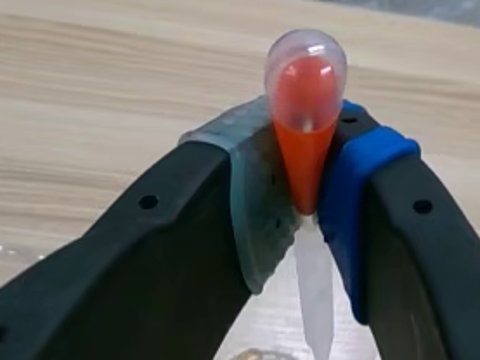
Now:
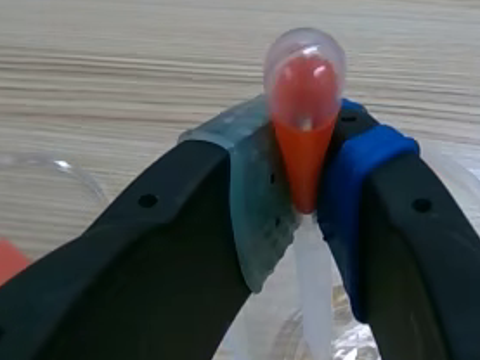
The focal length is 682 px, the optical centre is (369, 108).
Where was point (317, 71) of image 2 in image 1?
moved
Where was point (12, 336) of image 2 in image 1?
on the gripper
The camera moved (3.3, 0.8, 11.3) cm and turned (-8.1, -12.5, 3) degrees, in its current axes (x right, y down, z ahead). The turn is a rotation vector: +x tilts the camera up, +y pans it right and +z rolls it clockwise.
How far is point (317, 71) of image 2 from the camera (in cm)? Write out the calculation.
Match in image 1: it moved, so can't triangulate
Estimated depth ≈ 9.9 cm
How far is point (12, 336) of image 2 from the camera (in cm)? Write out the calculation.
Match in image 1: it moves with the camera, so can't triangulate
Estimated depth ≈ 6.3 cm
